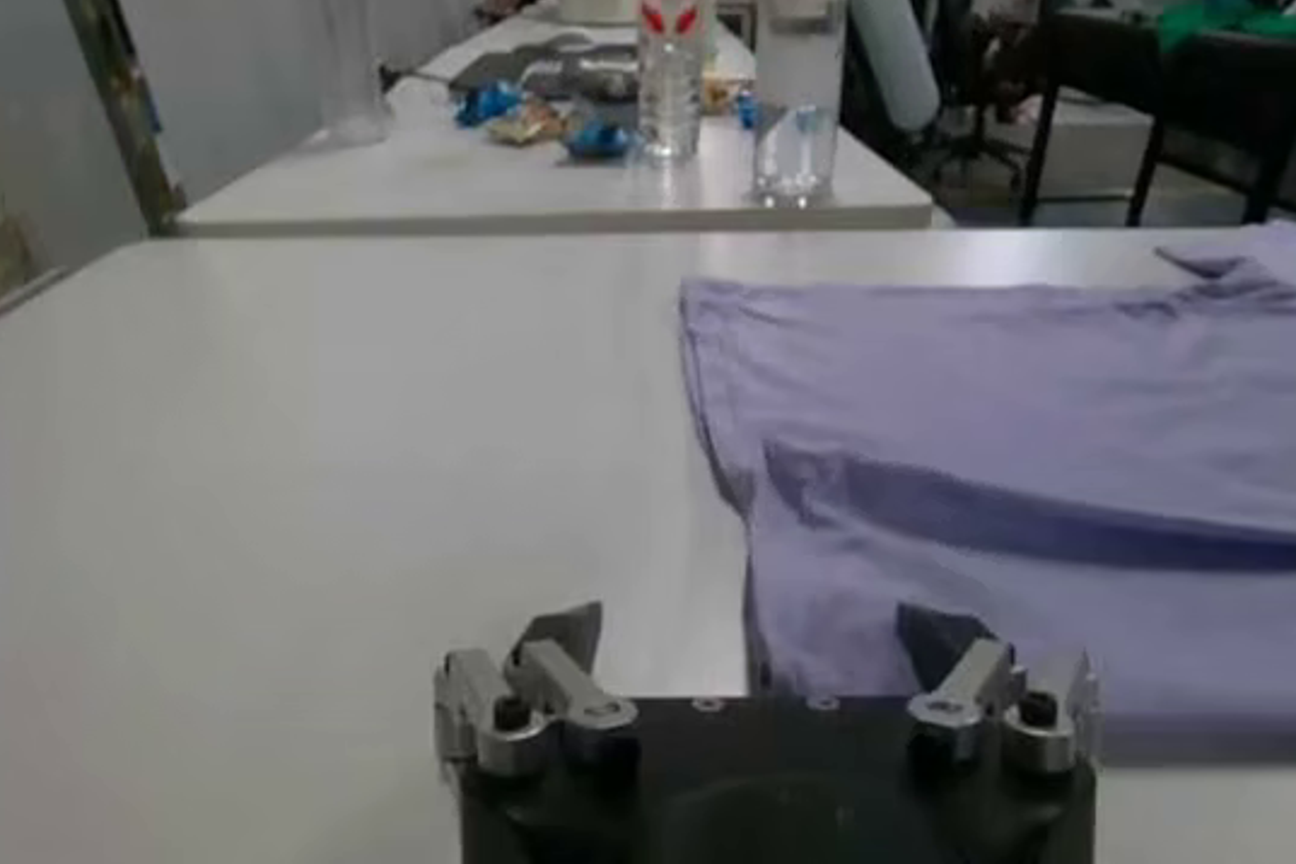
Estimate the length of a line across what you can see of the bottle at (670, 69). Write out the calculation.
Actual size ~ 5.5 cm
Opposite edges: (640, 69), (701, 69)
Size in pixels = 701 - 640 = 61 px
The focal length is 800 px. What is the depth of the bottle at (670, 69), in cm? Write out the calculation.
Distance = focal length * actual size / size in pixels = 800 * 5.5 / 61 = 72.1 cm
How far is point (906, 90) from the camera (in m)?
2.069
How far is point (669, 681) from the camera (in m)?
0.232
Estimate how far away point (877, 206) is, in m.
0.618
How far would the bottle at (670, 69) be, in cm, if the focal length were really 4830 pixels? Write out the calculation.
Distance = focal length * actual size / size in pixels = 4830 * 5.5 / 61 = 435.5 cm
